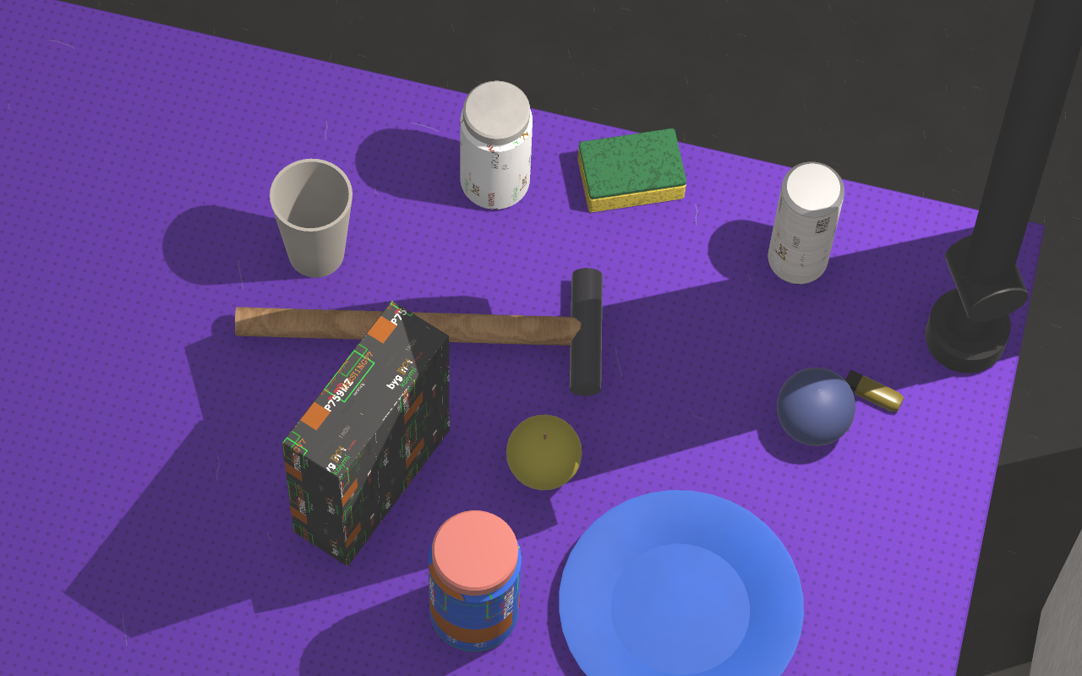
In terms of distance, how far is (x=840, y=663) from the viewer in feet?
8.322

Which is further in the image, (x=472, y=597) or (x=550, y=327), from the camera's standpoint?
(x=550, y=327)

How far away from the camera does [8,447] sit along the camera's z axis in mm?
2602

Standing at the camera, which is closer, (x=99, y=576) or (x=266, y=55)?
(x=99, y=576)

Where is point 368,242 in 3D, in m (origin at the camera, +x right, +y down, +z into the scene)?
(-0.151, -0.084, 2.695)

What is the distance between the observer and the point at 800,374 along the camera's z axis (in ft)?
8.491

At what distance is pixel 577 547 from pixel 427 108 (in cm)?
44.9

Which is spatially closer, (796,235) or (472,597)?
(472,597)

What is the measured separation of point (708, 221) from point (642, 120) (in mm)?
1094

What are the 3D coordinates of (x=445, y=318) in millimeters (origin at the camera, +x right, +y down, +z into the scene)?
(-83, -16, 2636)

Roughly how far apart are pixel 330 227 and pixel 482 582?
1.176 feet

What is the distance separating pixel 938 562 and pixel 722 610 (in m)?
0.190

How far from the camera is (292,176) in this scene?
261.4cm

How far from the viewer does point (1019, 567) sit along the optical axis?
11.642 feet

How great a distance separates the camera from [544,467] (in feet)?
8.369

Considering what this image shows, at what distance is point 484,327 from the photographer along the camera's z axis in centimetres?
263.4

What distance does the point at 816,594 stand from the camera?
8.407ft
